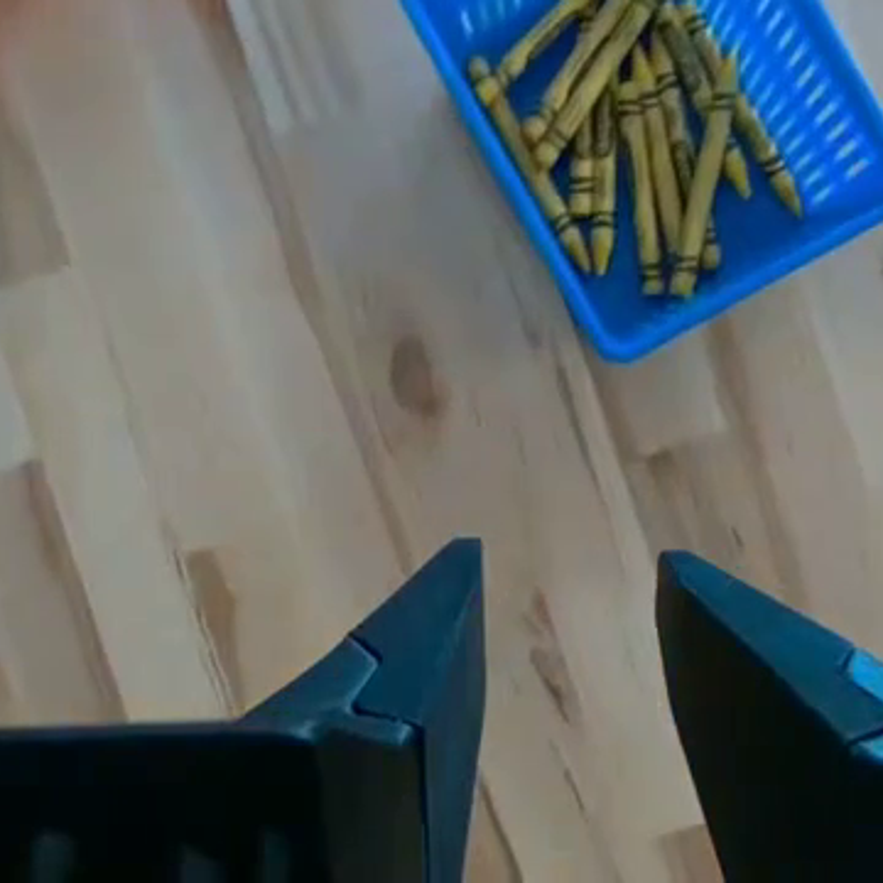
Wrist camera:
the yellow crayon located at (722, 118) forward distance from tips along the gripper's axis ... 22 centimetres
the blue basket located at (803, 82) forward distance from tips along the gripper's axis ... 20 centimetres
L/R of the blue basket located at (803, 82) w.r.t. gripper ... right
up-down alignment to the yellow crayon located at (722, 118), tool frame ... up 6 centimetres
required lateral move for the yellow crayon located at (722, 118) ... right
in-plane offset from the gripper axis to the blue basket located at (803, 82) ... right 9 centimetres / up 8 centimetres
